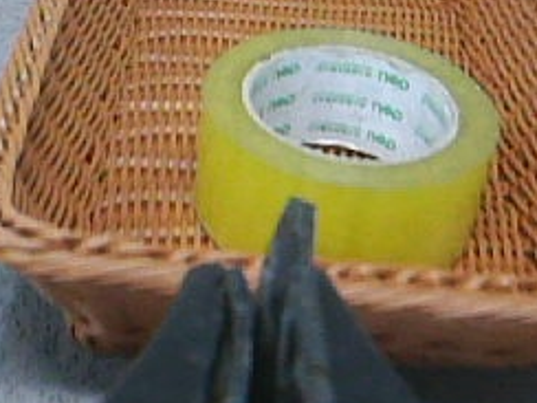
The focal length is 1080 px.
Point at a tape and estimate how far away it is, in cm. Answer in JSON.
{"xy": [362, 124], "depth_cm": 44.2}
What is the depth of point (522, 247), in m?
0.421
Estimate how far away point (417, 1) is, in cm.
59.2
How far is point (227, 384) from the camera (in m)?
0.097
